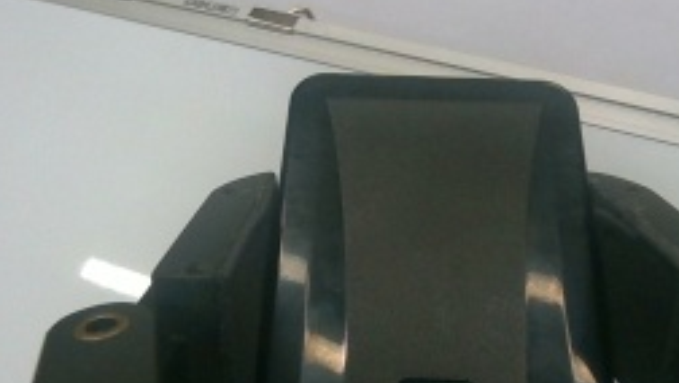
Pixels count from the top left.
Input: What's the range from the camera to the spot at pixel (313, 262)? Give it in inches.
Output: It's about 3.3 inches away.
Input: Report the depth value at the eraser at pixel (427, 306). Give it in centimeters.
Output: Approximately 7.9 centimeters.
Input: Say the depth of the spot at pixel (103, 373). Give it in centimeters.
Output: The camera is 6.2 centimeters from the spot at pixel (103, 373).
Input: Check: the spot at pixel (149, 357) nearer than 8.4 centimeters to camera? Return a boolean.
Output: true
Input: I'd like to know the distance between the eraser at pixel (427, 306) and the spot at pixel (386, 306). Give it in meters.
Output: 0.006 meters or so.
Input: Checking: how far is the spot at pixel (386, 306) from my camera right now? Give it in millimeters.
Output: Maybe 80 millimeters.
